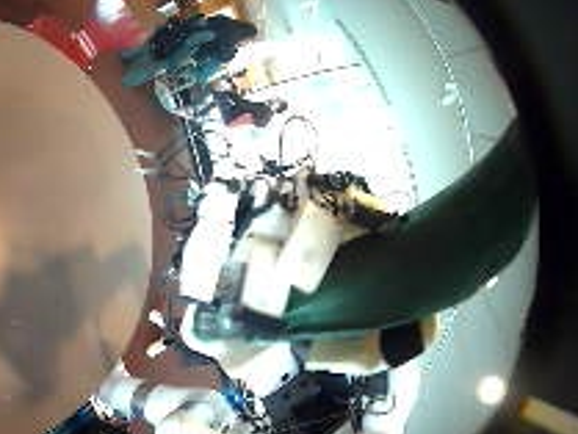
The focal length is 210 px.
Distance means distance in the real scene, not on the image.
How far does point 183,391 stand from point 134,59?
2.854 m

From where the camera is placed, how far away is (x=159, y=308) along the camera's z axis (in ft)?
4.710

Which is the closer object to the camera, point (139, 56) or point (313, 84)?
point (139, 56)

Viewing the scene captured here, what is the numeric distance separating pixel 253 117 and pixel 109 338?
255.7 centimetres

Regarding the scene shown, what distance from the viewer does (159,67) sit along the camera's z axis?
1.635m

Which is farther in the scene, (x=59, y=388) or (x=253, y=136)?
(x=253, y=136)

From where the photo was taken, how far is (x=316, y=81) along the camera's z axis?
3.547m

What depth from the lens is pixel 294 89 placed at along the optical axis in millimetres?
3605

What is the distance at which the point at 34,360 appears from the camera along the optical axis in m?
0.097

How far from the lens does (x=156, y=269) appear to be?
151.9cm

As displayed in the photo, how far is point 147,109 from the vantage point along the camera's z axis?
1929 mm

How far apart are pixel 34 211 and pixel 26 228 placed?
36mm

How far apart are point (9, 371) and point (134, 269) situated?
0.368 meters

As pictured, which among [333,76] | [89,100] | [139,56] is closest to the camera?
[89,100]

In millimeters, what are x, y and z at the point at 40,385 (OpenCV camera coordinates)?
(-333, 284, 89)

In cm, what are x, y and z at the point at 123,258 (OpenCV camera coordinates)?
(-37.4, 9.9, 36.8)

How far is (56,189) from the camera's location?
21.2 centimetres

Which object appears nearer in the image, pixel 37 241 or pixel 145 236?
pixel 37 241

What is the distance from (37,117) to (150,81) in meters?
2.948

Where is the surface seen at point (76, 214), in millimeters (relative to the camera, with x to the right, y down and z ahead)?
(-396, -14, 252)

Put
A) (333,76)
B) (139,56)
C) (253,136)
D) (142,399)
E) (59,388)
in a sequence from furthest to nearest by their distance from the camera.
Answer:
(333,76)
(253,136)
(139,56)
(142,399)
(59,388)

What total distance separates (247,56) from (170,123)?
2227 mm

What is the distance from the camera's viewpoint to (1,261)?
3.37 inches
